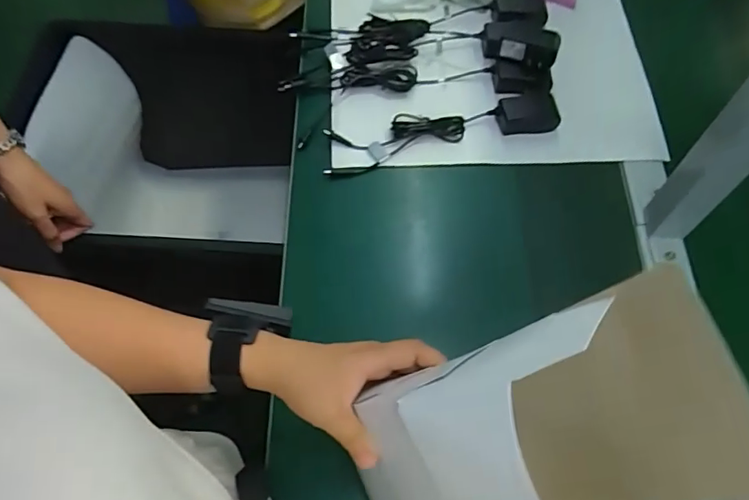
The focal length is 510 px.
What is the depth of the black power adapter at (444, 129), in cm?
62.8
